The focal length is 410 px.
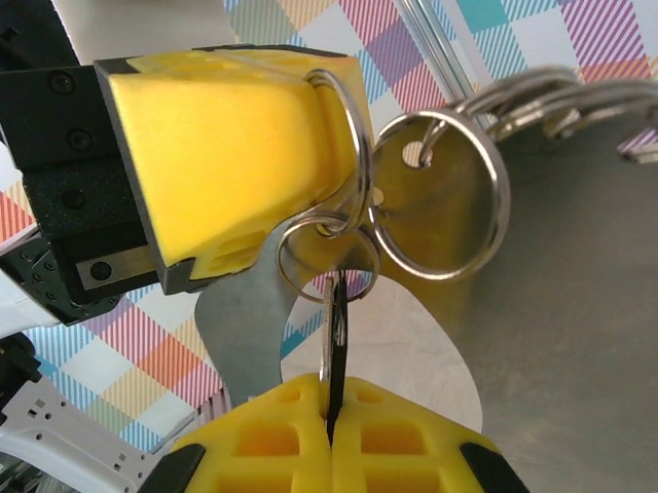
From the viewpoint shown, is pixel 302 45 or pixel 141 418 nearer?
pixel 302 45

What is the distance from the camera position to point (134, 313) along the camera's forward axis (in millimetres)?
718

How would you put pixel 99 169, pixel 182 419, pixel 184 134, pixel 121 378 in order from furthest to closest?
pixel 182 419 > pixel 121 378 > pixel 99 169 > pixel 184 134

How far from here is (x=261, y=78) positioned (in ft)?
0.203

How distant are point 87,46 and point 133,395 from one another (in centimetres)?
78.5

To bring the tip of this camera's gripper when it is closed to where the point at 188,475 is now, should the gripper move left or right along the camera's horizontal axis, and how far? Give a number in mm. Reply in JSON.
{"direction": "left", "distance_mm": 21}

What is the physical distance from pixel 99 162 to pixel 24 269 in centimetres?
15.3

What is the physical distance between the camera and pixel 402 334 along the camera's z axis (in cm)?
61.9

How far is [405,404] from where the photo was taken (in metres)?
0.076

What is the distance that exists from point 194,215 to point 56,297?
209 millimetres

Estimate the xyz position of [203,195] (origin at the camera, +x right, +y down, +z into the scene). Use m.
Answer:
(-0.019, -0.008, 0.064)

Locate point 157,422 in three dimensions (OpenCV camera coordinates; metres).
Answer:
(-0.329, 0.346, 0.792)

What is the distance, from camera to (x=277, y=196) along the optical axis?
0.061 metres

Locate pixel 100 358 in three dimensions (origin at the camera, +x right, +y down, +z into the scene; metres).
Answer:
(-0.403, 0.200, 0.721)

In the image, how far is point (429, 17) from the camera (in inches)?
27.93

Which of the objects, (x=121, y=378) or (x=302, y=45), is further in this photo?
(x=121, y=378)

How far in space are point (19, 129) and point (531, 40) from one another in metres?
0.674

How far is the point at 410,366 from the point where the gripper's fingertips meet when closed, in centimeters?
50.4

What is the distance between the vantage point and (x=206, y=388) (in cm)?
80.4

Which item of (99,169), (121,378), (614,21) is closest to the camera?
(99,169)

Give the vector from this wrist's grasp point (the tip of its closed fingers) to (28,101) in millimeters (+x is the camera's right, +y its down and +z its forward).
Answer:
(-77, -72, 9)

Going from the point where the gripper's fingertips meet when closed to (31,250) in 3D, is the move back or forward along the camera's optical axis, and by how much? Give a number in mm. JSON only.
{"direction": "forward", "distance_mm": 127}

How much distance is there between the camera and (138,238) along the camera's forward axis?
4.95 inches

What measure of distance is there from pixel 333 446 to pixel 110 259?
0.094 m

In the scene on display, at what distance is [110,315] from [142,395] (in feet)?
0.579

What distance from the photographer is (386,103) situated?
75.7cm

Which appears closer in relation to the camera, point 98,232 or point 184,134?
point 184,134
